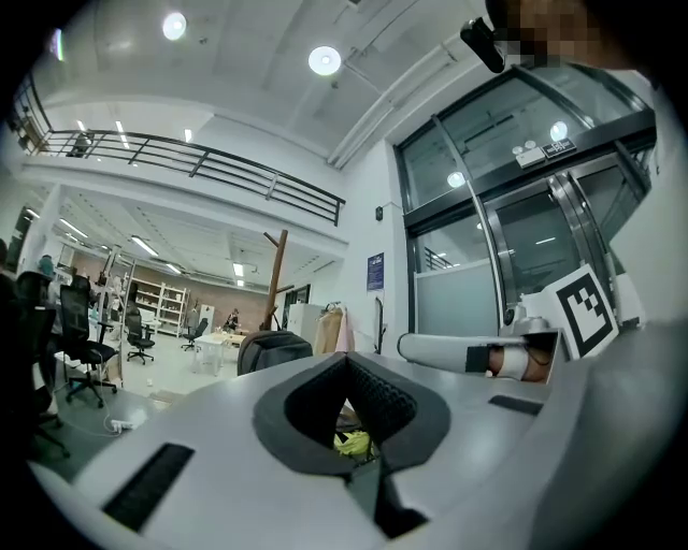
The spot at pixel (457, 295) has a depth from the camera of 1.5 m.
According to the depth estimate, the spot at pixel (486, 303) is 1.2 m from the camera.
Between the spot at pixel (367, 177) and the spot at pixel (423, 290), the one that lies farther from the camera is the spot at pixel (367, 177).
